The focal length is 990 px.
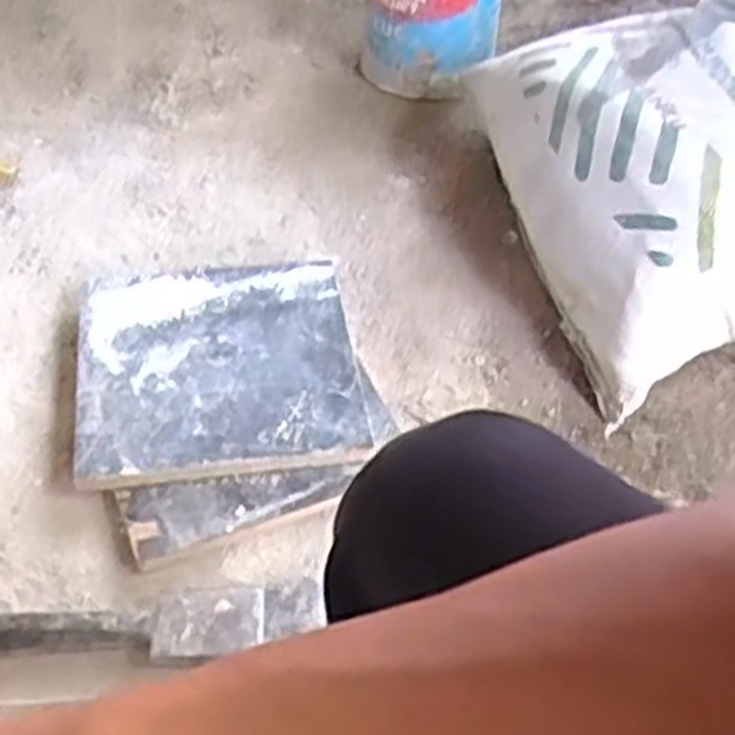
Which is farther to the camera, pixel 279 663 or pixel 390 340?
pixel 390 340

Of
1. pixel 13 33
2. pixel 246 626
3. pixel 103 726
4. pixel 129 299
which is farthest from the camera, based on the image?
pixel 13 33

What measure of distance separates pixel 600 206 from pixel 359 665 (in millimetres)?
672

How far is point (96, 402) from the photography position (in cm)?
85.4

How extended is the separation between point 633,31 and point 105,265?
0.570 metres

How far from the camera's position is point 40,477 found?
842 mm

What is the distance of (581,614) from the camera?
0.279 meters

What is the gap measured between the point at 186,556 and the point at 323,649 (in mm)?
527

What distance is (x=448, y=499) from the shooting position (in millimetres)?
378

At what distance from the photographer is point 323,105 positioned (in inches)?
45.84

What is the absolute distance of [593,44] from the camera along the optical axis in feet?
3.080

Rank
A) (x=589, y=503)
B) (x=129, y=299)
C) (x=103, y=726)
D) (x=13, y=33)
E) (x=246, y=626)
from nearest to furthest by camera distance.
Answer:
(x=103, y=726) → (x=589, y=503) → (x=246, y=626) → (x=129, y=299) → (x=13, y=33)

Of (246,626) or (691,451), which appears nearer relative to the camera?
(246,626)

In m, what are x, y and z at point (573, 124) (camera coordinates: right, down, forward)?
(0.187, -0.220, 0.885)

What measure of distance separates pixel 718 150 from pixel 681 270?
0.110m

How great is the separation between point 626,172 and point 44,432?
1.828 ft

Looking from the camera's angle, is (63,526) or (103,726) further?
(63,526)

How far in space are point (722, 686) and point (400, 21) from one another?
3.228 ft

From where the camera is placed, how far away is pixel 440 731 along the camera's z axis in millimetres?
271

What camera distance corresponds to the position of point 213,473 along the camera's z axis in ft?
2.681

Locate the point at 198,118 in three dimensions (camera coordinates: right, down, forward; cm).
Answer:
(-19.9, -29.4, 116.5)

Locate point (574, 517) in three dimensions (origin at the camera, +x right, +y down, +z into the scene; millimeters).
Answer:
(79, 57, 379)

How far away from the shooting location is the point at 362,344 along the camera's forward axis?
0.955 m
